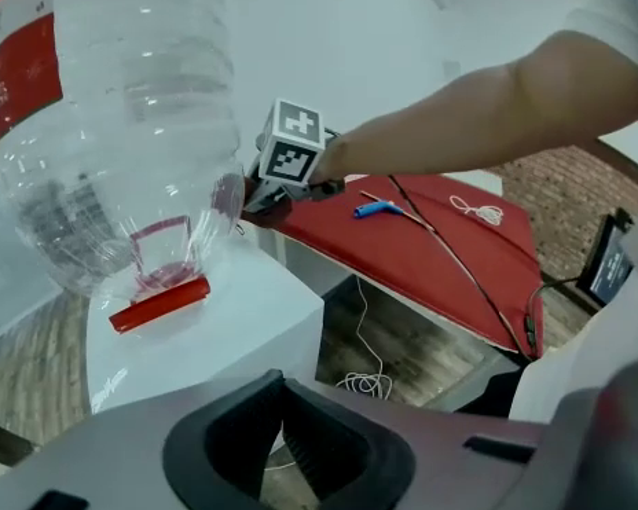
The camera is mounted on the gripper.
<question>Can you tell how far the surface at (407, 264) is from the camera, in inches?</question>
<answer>About 18.6 inches</answer>
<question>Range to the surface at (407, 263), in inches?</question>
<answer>About 18.7 inches</answer>
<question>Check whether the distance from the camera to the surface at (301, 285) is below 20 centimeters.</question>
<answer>Nope</answer>
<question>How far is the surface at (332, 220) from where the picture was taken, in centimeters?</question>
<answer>About 63.6 centimeters</answer>
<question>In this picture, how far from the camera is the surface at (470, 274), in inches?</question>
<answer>About 17.9 inches</answer>
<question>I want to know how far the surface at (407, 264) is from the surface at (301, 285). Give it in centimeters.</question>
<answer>About 29.7 centimeters</answer>
